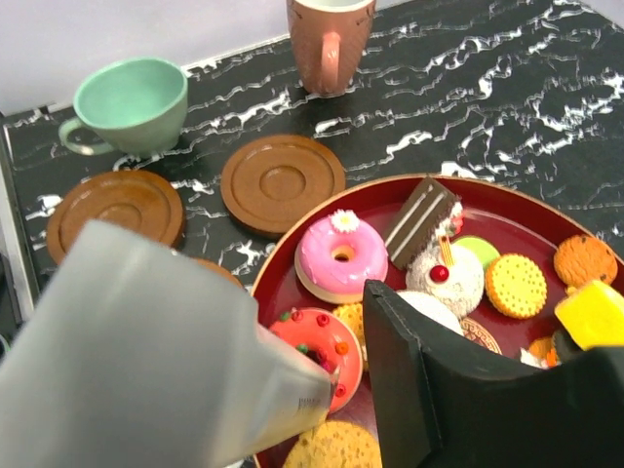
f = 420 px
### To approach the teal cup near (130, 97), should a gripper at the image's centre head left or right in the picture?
Left.

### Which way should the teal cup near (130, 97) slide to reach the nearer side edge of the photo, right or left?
Left.

